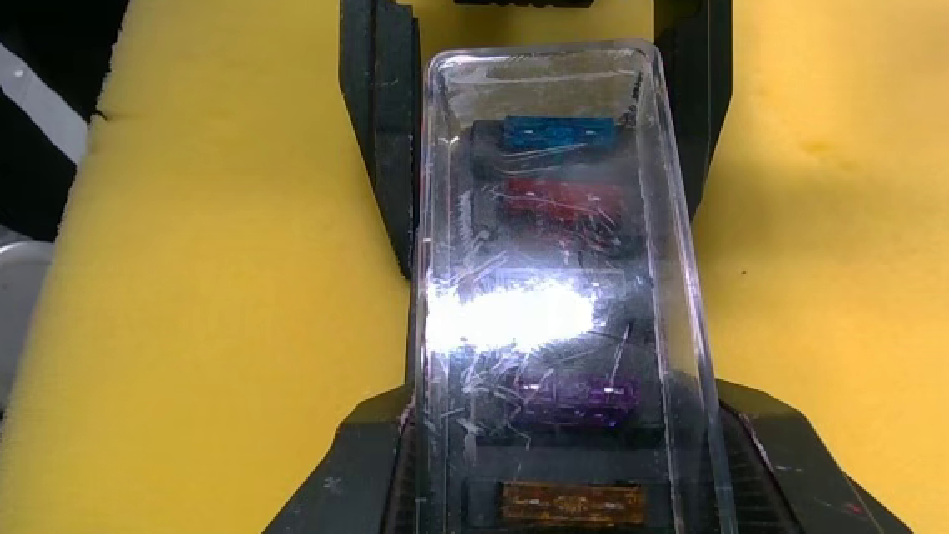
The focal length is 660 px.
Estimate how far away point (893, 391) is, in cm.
12.0
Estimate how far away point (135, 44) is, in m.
0.151
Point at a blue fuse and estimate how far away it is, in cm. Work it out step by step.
Position in the image: (525, 135)
Edges: (501, 134), (615, 134)
Apparent size = 615 - 501 = 114 px
Real size ≈ 1.9 cm
Distance = focal length * real size / apparent size = 660 * 1.9 / 114 = 11.0 cm
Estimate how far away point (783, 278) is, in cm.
12.8
